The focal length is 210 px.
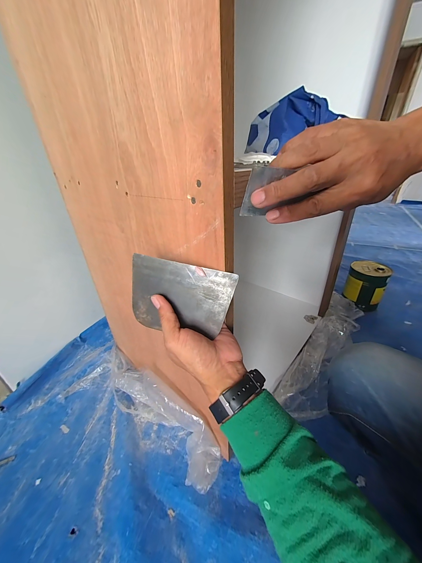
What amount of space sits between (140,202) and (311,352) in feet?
2.536

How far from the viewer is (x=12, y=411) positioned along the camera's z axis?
0.637 m

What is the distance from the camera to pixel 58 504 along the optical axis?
0.481 meters

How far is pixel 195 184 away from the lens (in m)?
0.248

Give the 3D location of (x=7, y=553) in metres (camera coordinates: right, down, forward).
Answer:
(-0.403, 0.538, 0.420)

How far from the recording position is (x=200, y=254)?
28.9 centimetres

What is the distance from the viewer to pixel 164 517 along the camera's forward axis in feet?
1.499

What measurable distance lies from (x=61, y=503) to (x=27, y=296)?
21.48 inches

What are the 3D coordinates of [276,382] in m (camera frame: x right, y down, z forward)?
(0.215, 0.330, 0.692)

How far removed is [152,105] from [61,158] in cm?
35.4

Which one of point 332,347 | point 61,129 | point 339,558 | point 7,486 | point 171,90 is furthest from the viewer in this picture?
point 332,347

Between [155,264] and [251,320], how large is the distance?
0.746m

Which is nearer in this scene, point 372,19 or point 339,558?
point 339,558

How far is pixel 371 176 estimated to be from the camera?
7.54 inches

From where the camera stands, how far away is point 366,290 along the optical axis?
1001 millimetres

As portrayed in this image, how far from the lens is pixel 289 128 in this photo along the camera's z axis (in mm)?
576

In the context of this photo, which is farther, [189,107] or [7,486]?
[7,486]

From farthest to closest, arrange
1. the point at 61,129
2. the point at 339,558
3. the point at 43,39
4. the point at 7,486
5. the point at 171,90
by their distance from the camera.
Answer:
1. the point at 7,486
2. the point at 61,129
3. the point at 43,39
4. the point at 171,90
5. the point at 339,558

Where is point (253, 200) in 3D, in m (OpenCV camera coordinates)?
(0.045, -0.086, 0.226)

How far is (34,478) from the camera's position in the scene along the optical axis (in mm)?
514

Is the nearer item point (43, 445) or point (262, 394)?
point (262, 394)

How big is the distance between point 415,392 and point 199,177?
42.2 centimetres

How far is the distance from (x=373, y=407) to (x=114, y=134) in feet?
1.857
